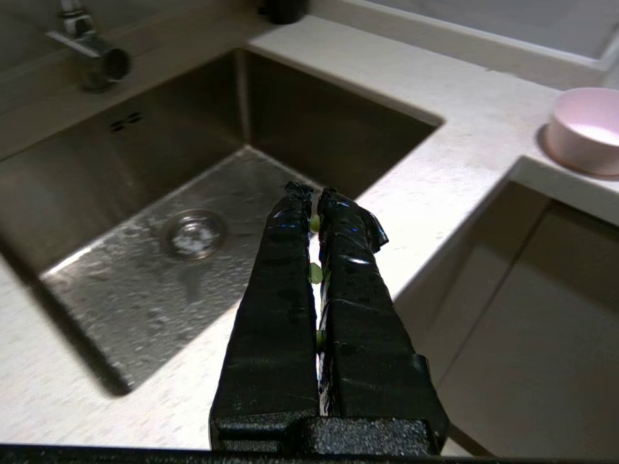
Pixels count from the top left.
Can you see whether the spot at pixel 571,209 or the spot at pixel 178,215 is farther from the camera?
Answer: Comparing how far the spot at pixel 571,209 and the spot at pixel 178,215 are from the camera, the farther is the spot at pixel 178,215.
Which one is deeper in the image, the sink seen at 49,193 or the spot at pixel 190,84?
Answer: Given the spot at pixel 190,84 and the sink seen at 49,193, the farther one from the lens is the spot at pixel 190,84.
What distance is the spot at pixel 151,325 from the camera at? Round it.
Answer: Looking through the camera, the spot at pixel 151,325 is about 0.58 m away.
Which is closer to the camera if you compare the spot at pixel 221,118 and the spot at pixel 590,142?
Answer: Of the spot at pixel 221,118 and the spot at pixel 590,142, the shallower in depth is the spot at pixel 590,142.
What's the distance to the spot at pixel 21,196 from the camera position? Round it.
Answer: From the viewpoint of this photo, the spot at pixel 21,196 is 0.54 m away.
